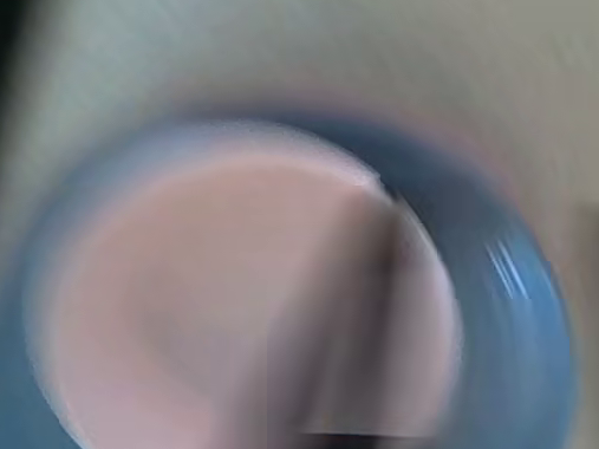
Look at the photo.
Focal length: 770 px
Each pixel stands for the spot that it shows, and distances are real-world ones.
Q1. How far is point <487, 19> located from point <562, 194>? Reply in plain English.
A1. Best guess: 6.8 cm.

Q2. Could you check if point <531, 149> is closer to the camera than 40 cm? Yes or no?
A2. Yes.

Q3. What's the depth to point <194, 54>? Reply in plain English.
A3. Somewhere near 25.8 cm.

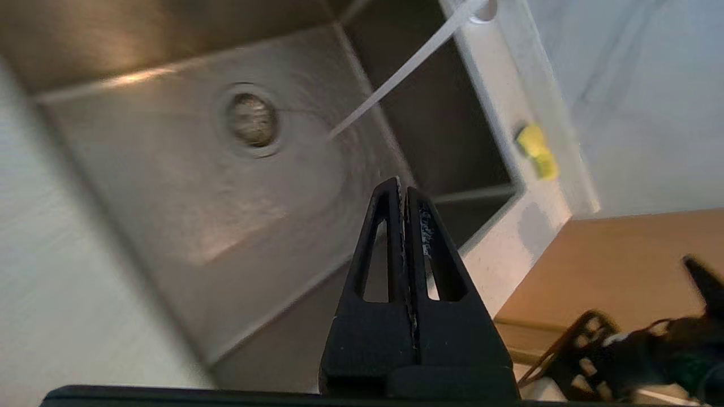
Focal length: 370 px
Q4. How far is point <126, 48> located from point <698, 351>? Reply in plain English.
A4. Best guess: 80.9 cm.

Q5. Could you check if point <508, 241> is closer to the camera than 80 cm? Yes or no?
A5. Yes.

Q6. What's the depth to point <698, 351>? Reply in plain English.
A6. Somewhere near 48.9 cm.

